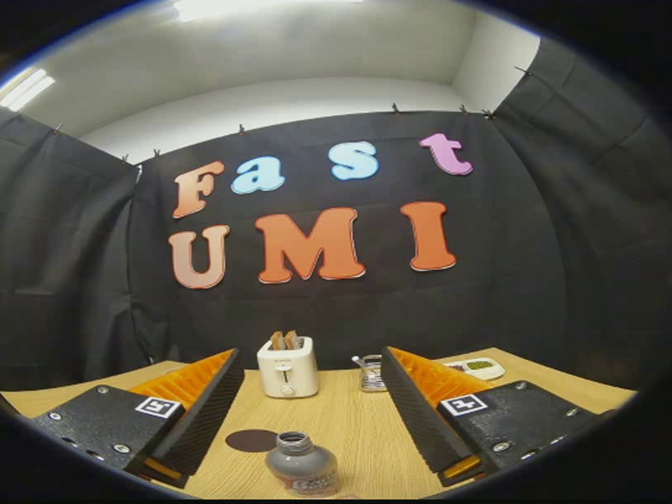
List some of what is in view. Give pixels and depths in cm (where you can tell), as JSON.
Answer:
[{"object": "dark round coaster", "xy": [251, 441], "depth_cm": 34.8}, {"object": "small grey bottle", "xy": [301, 464]}, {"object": "glass cup", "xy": [371, 372]}, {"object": "white toaster", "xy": [288, 366], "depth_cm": 52.9}, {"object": "wooden table", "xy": [338, 420], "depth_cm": 44.2}]

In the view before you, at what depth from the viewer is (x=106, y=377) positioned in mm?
602

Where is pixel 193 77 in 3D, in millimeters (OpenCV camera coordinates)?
(-993, -1513, 1363)

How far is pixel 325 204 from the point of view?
89.7cm

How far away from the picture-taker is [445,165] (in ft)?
2.984

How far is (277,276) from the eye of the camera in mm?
873

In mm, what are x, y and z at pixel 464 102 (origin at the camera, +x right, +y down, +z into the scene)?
(1108, -1412, 1715)

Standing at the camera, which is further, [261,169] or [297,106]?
[297,106]

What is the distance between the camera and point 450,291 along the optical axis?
33.05 inches

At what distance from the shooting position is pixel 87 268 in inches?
26.36

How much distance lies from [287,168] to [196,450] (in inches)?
38.45

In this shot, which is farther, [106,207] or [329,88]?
[329,88]

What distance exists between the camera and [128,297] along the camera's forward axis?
32.05 inches

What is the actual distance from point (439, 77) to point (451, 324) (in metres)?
2.286

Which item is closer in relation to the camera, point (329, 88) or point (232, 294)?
point (232, 294)

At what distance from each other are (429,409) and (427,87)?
2395mm

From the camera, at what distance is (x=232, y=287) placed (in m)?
0.877

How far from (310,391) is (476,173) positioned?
0.996 metres
